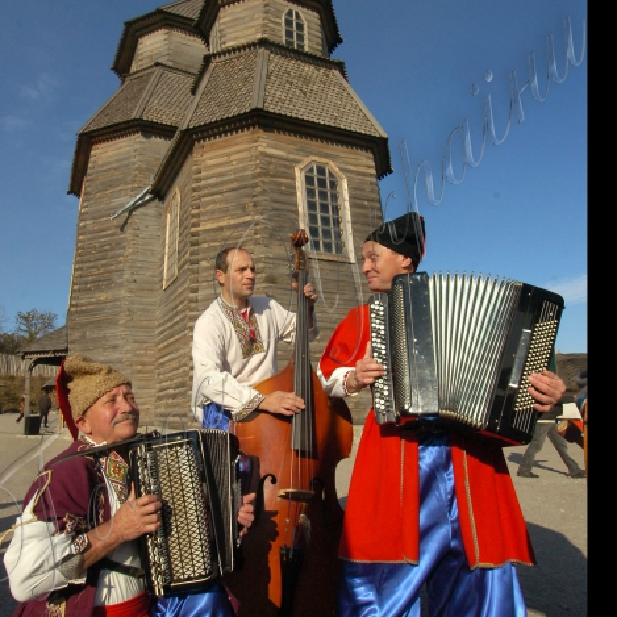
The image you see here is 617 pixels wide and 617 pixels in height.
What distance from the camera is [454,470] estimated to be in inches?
94.8

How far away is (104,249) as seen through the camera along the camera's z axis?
16249 millimetres

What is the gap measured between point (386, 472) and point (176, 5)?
22.7m

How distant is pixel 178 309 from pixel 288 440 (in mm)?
10383

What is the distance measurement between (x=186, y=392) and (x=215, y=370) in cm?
960

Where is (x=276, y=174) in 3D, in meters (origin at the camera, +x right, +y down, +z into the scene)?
(-0.74, -3.09, 12.01)

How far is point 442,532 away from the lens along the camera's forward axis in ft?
7.83

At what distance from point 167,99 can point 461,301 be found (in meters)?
18.0

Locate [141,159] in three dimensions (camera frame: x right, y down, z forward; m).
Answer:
(-5.43, -4.83, 16.62)

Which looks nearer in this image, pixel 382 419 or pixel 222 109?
pixel 382 419

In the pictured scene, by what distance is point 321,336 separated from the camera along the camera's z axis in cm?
1156

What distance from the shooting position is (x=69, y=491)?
6.07 ft

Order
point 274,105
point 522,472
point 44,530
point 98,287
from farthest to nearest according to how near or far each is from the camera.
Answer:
point 98,287 > point 274,105 > point 522,472 > point 44,530

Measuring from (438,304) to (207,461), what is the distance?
1198mm

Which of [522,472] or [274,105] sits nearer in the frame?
[522,472]

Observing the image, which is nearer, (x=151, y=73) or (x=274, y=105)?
(x=274, y=105)

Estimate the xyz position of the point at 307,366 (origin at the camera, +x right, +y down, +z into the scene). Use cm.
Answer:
(-1, 32, 288)

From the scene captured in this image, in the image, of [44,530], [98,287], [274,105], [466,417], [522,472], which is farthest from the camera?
[98,287]

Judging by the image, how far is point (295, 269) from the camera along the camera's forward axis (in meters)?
3.26

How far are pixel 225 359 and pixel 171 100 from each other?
17.1 metres

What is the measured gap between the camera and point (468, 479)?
2383 millimetres

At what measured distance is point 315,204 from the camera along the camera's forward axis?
12.3m

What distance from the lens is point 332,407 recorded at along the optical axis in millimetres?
2961
